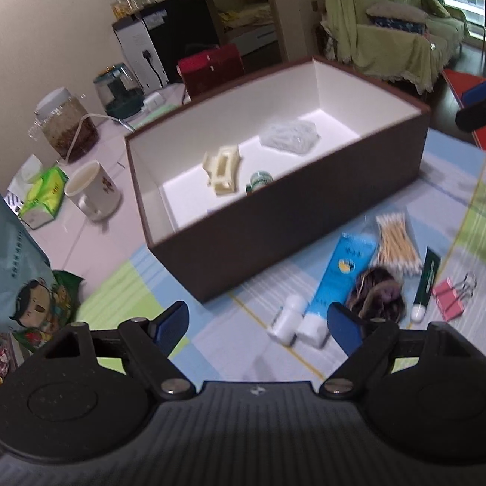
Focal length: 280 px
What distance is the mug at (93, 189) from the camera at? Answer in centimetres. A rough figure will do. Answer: 40 centimetres
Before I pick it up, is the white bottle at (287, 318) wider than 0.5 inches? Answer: Yes
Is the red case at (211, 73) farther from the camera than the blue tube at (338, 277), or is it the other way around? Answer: The red case
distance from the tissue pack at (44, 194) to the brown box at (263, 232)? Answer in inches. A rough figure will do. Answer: 22 inches
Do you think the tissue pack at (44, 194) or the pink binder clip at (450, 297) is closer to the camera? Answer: The pink binder clip
